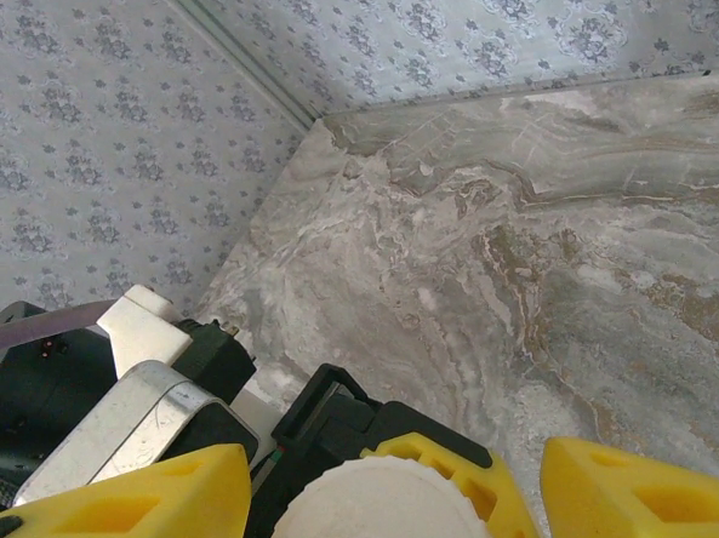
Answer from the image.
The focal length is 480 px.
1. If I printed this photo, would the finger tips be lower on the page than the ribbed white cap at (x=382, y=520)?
no
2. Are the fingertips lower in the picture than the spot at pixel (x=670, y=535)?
no
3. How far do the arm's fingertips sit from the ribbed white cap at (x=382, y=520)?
approx 1.3 centimetres
